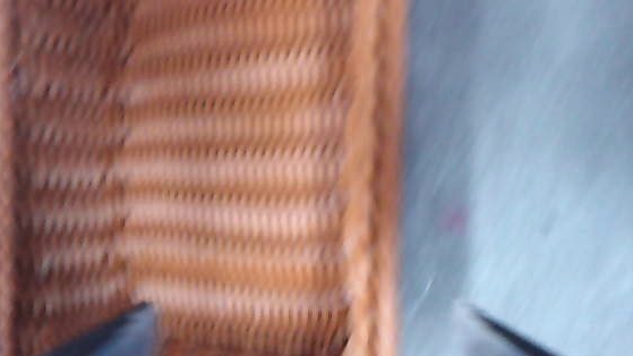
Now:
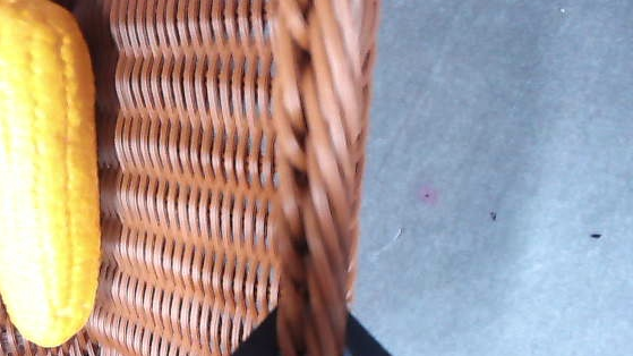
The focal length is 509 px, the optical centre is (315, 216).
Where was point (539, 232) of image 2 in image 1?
[622, 225]
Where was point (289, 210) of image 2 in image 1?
moved
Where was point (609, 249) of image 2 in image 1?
out of view
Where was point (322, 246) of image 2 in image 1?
moved
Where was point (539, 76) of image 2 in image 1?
[551, 26]
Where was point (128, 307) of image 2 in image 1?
out of view
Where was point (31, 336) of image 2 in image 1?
out of view
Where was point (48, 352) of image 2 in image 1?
out of view
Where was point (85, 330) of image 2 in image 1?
out of view
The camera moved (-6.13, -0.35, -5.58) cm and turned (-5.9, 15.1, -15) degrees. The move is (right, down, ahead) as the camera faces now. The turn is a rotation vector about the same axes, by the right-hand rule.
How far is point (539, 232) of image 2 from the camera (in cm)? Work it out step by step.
In image 1: (622, 225)
Lens distortion: small
Corrected for the turn = (622, 225) rotated by (5.9, -15.1, 15) degrees = (457, 229)
Shift in x = 457 - 539 = -82 px
Pixels from centre = 457 - 315 = 142 px
Depth = (focal length * move right - pixels from centre * move ahead) / shift = (509 * (-6.13) - 142 * (-5.58)) / (-82) = (-3120.17 - (-792.36)) / (-82) = -2327.81 / (-82) = 28.4 cm
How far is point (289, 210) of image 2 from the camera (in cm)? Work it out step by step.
In image 1: it moved, so can't triangulate
Depth by eye ~ 9.8 cm
